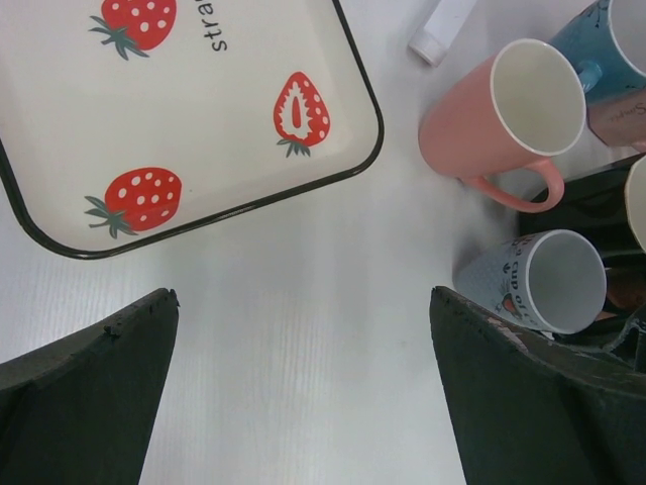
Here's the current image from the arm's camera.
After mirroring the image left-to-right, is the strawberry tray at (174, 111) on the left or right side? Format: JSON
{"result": "right"}
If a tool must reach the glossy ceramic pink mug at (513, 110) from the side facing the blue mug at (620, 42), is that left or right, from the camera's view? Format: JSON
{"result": "right"}
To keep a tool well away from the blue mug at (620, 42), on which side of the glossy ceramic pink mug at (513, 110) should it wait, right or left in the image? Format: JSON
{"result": "left"}
